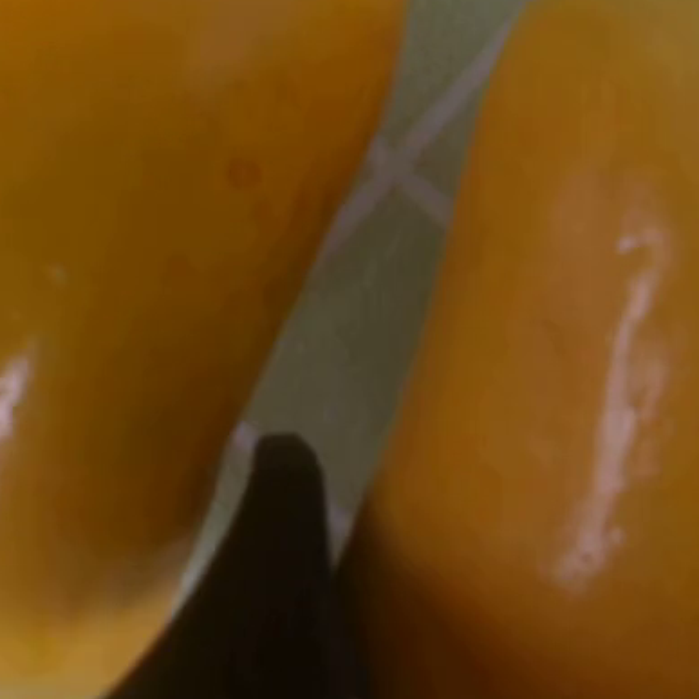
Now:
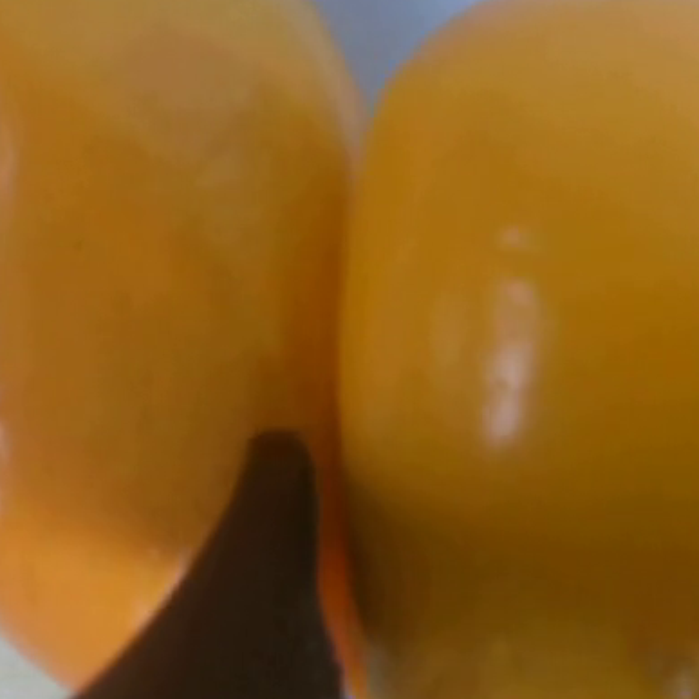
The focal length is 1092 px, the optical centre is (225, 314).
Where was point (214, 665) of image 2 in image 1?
on the gripper
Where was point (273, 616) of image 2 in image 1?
on the gripper
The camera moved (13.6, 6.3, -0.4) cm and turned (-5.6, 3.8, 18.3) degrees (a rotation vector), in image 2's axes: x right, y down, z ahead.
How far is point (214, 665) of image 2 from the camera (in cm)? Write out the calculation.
Match in image 1: it moves with the camera, so can't triangulate
Depth by eye ≈ 7.0 cm
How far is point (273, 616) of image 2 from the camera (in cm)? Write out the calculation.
Match in image 1: it moves with the camera, so can't triangulate
Depth by eye ≈ 7.7 cm
